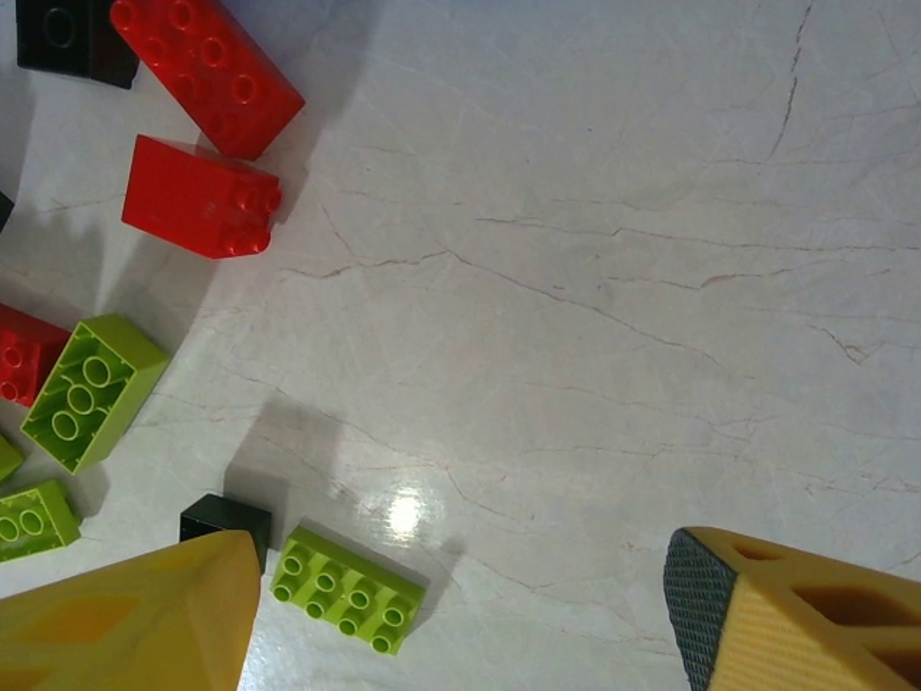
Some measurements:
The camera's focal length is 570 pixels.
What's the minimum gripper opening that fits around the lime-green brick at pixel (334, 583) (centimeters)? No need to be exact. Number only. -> 3
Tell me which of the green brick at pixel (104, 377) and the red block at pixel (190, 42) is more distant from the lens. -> green brick
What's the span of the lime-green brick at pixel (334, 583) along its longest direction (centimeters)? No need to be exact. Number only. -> 6
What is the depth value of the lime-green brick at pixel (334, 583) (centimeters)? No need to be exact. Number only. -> 24
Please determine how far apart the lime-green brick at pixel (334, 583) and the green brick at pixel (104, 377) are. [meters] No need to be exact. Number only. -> 0.13
